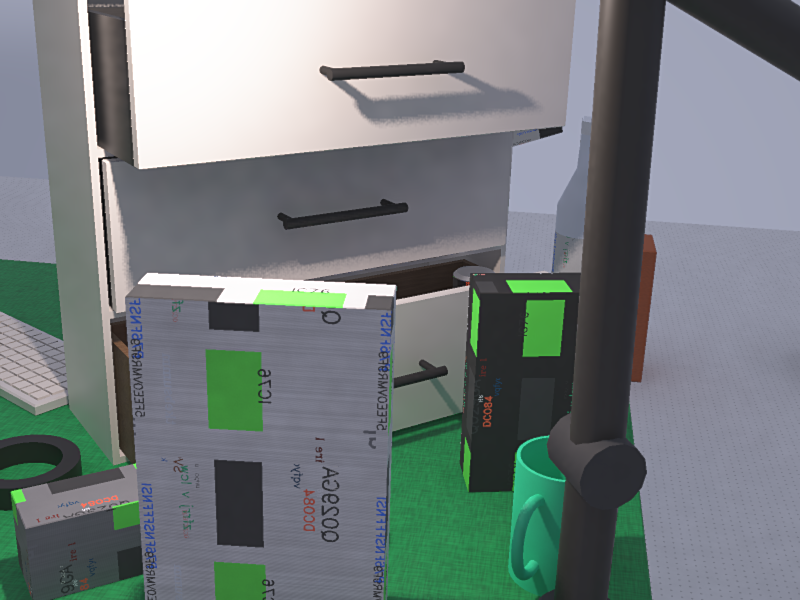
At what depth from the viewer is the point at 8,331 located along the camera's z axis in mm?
1350

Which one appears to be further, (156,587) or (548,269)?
(548,269)

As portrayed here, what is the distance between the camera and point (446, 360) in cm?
114.0

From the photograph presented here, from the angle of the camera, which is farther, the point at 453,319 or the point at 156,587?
the point at 453,319

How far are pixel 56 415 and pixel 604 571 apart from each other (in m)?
0.675

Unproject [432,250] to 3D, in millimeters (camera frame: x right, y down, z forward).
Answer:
(38, -58, 1192)

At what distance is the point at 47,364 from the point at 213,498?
1.828ft

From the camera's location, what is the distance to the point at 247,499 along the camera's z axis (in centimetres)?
78.0

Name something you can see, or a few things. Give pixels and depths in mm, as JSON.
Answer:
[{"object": "box", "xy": [262, 436], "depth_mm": 760}]

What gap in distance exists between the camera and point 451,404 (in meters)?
1.165

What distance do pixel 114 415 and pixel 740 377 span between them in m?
2.989

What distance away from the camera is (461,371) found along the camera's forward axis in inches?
45.59

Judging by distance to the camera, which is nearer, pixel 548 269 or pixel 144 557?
pixel 144 557

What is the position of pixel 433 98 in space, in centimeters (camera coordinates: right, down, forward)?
(3.3, -20.1, 101.9)

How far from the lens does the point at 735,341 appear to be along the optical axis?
3946 mm

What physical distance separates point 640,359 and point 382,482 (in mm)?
2885

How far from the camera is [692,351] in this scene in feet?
12.592

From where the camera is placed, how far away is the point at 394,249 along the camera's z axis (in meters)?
1.161
